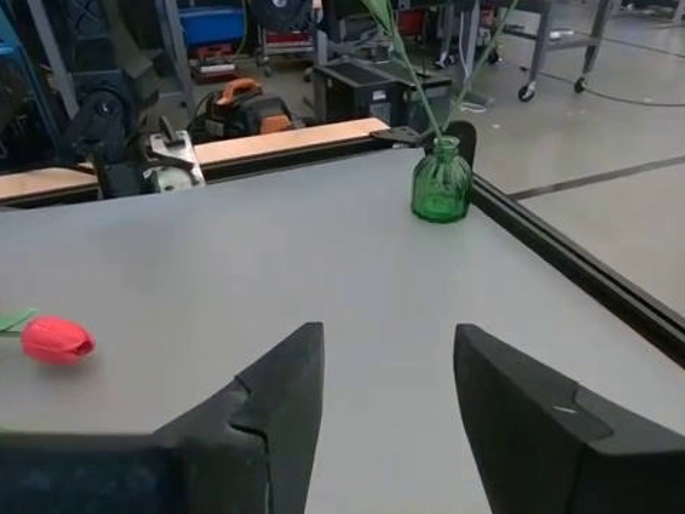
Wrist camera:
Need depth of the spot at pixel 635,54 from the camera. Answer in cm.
446.1 centimeters
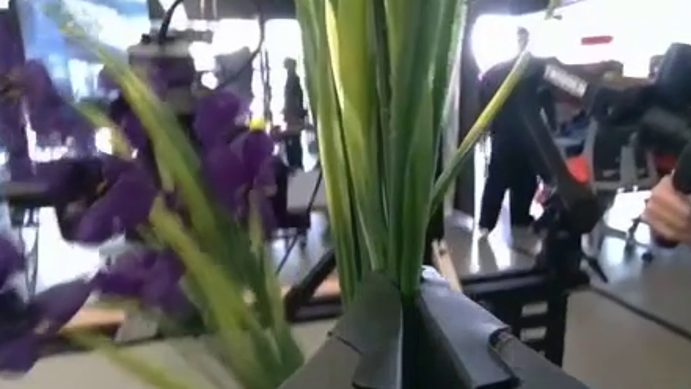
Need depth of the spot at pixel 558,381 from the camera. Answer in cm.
6.0 centimeters
